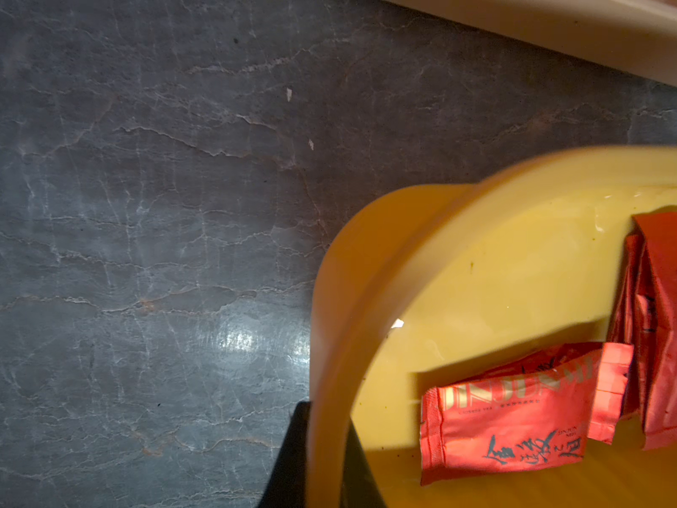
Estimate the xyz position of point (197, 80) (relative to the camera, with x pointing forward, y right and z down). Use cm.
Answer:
(16.0, -8.2, -9.5)

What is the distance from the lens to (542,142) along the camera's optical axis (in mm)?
191

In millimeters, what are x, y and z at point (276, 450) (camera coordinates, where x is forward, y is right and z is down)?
(204, -46, 133)

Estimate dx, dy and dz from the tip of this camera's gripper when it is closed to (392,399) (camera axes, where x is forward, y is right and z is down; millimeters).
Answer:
(40, 31, 14)

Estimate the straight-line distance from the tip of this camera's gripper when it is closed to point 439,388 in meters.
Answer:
0.064

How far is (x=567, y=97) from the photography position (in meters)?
0.189

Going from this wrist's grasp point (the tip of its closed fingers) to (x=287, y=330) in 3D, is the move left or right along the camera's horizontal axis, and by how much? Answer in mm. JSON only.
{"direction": "left", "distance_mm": 29}

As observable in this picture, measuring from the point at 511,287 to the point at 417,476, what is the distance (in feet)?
0.327

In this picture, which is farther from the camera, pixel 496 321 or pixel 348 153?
pixel 348 153

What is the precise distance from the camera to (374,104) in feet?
0.575

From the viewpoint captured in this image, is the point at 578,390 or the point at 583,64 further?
the point at 583,64

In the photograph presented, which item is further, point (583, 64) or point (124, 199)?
point (583, 64)

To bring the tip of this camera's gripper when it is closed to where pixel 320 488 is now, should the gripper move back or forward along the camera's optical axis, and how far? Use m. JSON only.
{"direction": "back", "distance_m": 0.033}

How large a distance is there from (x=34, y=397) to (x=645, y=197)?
0.364 metres

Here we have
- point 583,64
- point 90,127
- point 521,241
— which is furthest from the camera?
point 583,64

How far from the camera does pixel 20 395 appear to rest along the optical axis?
175mm

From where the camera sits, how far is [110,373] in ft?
0.590

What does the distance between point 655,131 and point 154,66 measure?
315mm

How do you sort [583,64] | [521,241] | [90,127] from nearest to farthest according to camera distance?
[521,241] < [90,127] < [583,64]

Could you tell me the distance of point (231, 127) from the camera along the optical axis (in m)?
0.166

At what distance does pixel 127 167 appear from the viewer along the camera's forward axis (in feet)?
0.531

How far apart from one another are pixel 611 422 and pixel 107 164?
306mm

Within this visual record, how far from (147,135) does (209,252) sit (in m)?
0.074

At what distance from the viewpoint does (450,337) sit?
0.134m

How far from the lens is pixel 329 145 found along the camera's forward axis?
0.176 metres

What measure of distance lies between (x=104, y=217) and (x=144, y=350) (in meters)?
0.084

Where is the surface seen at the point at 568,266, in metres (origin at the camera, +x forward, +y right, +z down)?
(0.142, 0.108, 0.006)
